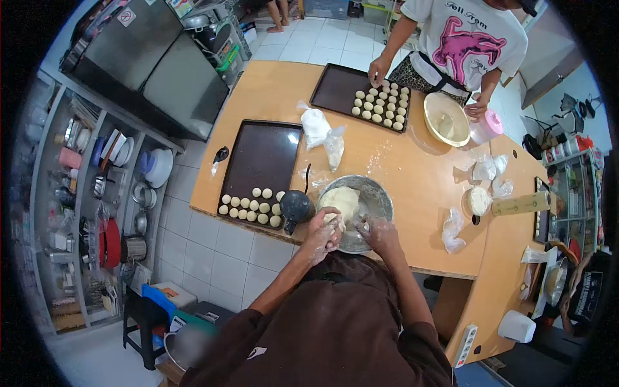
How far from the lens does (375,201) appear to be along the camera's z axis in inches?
23.30

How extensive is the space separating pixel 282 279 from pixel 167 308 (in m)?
1.295

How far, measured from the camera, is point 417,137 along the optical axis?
65.2 cm

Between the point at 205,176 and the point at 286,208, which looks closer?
the point at 286,208

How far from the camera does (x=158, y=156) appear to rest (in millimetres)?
1234

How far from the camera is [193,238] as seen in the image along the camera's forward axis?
1.402 meters

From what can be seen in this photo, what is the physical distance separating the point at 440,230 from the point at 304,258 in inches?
20.24

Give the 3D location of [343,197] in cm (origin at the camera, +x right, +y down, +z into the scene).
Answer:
(8.4, -1.0, 56.8)

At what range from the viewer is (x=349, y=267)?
0.464 meters

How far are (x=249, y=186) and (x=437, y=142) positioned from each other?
727 mm

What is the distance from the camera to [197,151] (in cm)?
149.6

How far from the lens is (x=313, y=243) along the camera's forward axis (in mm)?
420

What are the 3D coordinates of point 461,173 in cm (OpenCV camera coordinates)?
(58.4, -10.8, 62.3)

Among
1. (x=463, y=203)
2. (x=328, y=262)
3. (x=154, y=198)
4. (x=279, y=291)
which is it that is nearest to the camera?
(x=279, y=291)

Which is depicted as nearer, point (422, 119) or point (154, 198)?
point (422, 119)

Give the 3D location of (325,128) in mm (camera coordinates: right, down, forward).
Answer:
(40, -243, 639)

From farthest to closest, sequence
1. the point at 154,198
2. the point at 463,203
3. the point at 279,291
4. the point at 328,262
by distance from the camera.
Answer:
the point at 154,198 > the point at 463,203 > the point at 328,262 > the point at 279,291

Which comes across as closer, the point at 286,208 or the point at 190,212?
the point at 286,208

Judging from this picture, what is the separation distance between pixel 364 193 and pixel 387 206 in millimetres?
87

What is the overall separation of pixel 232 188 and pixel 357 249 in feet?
1.510

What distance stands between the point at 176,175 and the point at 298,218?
4.959ft

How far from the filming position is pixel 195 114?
4.574 feet

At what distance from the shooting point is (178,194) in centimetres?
142.8
